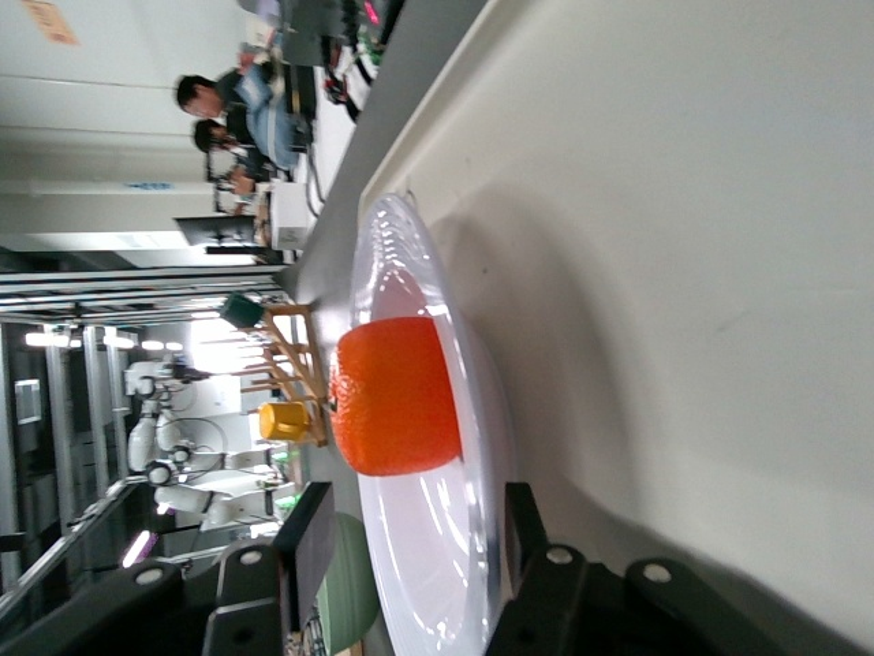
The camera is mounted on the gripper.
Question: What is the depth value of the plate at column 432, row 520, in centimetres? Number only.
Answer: 28.5

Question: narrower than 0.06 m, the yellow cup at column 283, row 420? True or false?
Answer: false

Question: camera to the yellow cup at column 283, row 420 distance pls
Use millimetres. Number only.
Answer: 942

